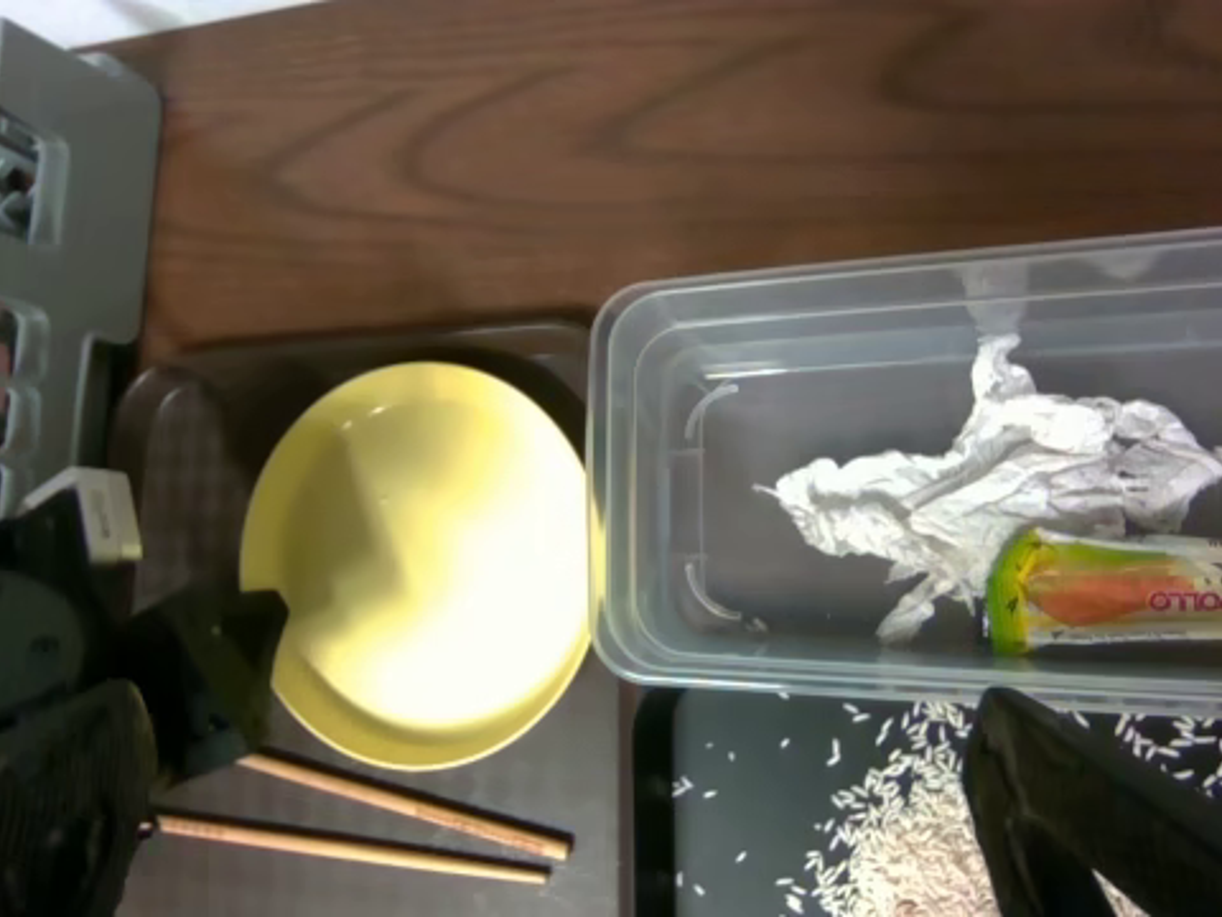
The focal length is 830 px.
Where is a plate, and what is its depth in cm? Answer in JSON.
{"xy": [416, 523], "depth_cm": 40.2}
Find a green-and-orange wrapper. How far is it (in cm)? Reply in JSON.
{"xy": [1162, 587], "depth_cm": 28.0}
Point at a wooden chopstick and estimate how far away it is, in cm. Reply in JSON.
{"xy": [546, 844], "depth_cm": 35.9}
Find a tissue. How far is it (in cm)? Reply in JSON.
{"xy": [1078, 467], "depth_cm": 29.5}
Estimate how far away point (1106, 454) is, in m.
0.296
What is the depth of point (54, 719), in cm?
8.0
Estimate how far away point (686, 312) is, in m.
0.297
